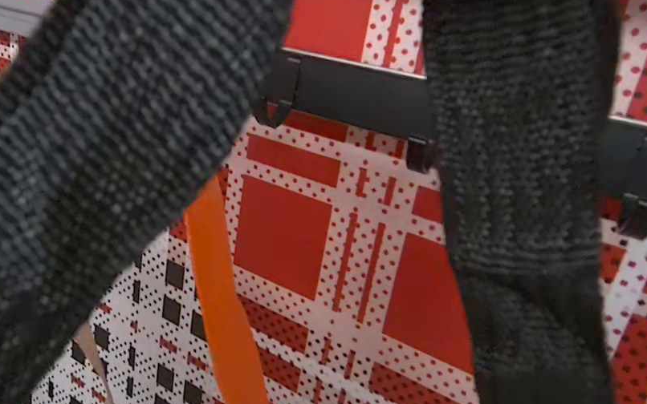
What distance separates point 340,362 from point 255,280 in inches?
3.11

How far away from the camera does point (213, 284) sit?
15.7 centimetres

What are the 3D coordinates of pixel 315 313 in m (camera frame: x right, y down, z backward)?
(-0.010, 0.073, -0.401)

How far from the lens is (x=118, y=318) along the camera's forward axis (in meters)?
0.48

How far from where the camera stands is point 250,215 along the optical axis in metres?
0.40

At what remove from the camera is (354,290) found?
38.4cm

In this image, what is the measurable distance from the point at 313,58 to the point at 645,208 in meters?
0.16

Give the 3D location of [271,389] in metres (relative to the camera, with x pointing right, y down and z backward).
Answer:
(-0.044, 0.136, -0.435)

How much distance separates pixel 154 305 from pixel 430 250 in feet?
0.79

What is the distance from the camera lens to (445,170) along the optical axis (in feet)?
0.33

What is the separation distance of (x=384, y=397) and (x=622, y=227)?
0.19 m

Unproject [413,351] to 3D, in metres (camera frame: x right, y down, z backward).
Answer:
(0.051, 0.088, -0.380)

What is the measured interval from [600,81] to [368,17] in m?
0.25

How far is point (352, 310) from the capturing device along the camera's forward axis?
1.273 feet

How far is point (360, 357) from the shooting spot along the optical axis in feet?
1.30

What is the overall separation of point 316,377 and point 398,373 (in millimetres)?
61

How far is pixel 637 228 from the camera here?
26.4 centimetres

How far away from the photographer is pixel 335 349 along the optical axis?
15.86 inches
